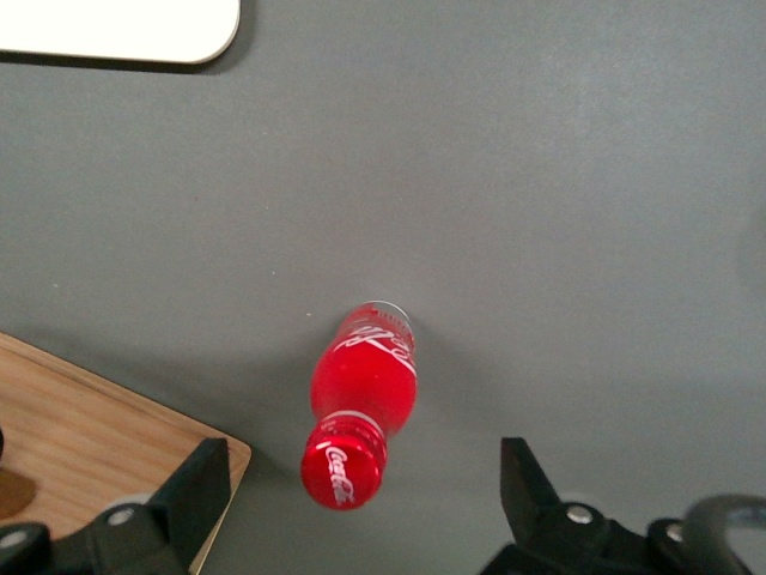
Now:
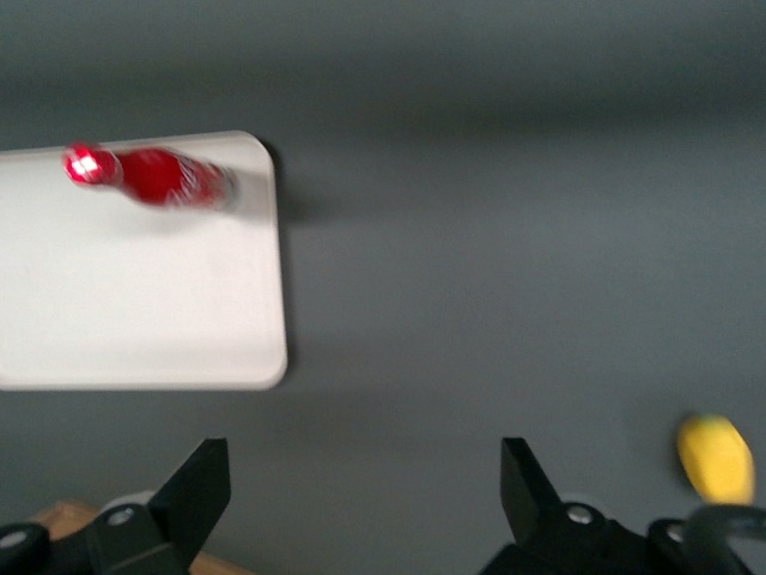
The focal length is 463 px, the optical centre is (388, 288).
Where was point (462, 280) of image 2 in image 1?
out of view
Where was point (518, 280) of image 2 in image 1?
out of view
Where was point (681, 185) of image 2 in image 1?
out of view
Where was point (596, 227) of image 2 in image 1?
out of view
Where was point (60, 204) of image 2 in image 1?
out of view
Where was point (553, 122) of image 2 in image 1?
out of view
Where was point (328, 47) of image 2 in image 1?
out of view
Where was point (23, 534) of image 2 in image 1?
on the gripper
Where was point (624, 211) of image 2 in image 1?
out of view
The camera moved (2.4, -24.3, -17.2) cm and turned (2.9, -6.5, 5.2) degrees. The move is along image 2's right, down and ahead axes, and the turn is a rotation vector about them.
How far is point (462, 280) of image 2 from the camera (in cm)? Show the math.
Same point in image 1: out of view, so can't triangulate
Depth by eye ~ 46.5 cm
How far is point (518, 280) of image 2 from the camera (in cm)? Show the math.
Same point in image 1: out of view, so can't triangulate
Depth by eye ~ 45.8 cm
